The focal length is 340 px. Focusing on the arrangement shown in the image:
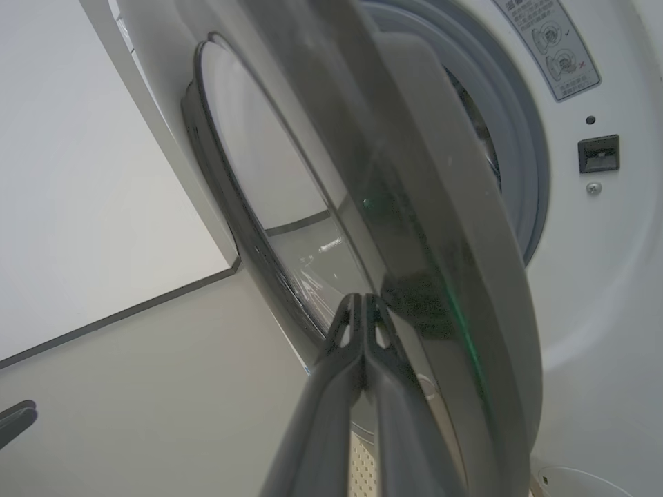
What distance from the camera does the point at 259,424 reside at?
718mm

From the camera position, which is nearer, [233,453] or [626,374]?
[626,374]

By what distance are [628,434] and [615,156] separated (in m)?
0.232

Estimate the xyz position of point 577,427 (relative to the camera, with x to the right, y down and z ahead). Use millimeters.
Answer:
(221, 162, 285)

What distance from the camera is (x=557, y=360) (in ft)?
0.864

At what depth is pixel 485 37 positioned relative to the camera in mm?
196

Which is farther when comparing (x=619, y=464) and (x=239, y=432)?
(x=239, y=432)

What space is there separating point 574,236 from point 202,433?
815 millimetres

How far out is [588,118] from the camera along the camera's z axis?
7.16 inches

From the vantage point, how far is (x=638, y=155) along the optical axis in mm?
172

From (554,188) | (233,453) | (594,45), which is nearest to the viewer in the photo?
(594,45)

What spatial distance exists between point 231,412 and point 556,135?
32.16 inches

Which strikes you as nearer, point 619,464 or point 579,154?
point 579,154

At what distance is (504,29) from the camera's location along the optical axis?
0.615 ft

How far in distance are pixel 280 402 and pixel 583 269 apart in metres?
0.682

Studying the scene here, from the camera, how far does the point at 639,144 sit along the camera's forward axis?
0.169m

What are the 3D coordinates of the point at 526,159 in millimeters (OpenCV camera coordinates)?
(130, -59, 215)

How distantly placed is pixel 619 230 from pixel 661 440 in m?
0.181

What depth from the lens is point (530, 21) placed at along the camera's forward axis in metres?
0.176

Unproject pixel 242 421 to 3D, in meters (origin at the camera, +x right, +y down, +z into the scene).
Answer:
(-0.192, 0.378, 0.741)

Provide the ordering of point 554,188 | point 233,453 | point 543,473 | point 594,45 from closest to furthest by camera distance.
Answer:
point 594,45 → point 554,188 → point 543,473 → point 233,453

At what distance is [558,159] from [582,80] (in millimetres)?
47

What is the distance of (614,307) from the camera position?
21.4cm
